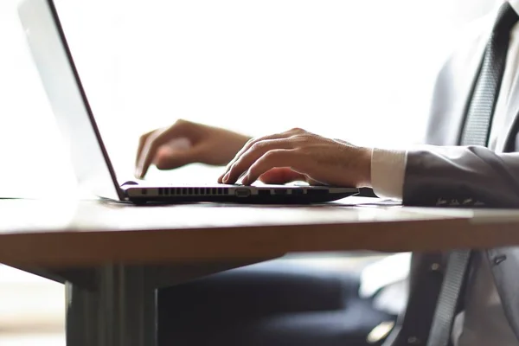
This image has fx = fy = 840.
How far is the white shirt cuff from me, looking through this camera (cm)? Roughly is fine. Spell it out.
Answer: ninety-one centimetres
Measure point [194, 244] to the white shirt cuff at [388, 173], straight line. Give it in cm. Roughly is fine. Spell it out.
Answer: thirty-three centimetres
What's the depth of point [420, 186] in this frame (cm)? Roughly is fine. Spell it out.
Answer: eighty-nine centimetres
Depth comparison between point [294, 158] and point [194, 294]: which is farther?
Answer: point [194, 294]
